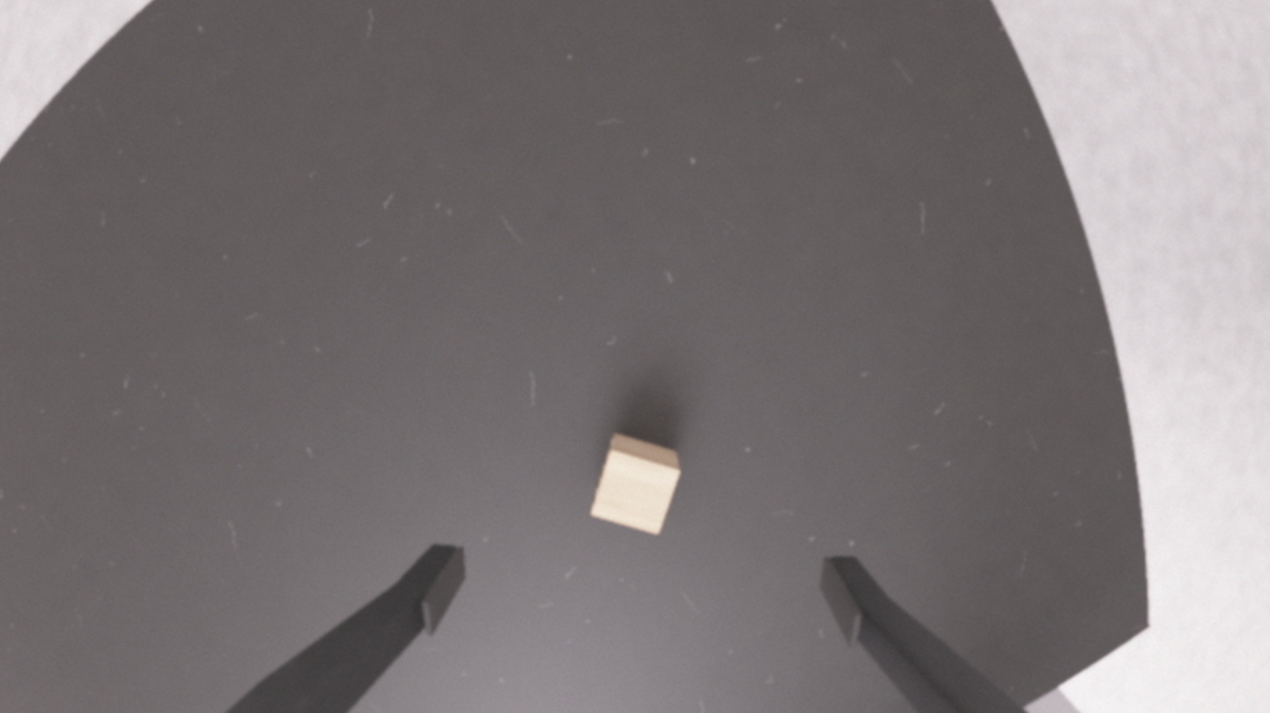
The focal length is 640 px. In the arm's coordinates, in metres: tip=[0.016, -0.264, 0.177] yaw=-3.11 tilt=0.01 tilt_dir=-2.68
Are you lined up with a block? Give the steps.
Block: at (636, 483)
Spot straight below the gripper: (643, 461)
Gap right in the image ≈ -0.003 m
Gap up in the image ≈ -0.011 m
Image right, in the arm's axes = (cos(yaw), sin(yaw)) = (cos(-3.11), sin(-3.11)) = (-1.000, -0.032)
Image up, in the arm's axes = (-sin(yaw), cos(yaw)) = (0.032, -1.000)
Move = gap right · image right + gap up · image up = -0.003 · (-1.000, -0.032) + (-0.011) · (0.032, -1.000) = (0.003, 0.011) m
Goal = tip + move = (0.016, -0.264) + (0.003, 0.011) = (0.019, -0.253) m
Length of the move = √(0.003² + 0.011²) = 0.011 m
Lined up (within 0.02 m)? 0.011 < 0.02, so yes
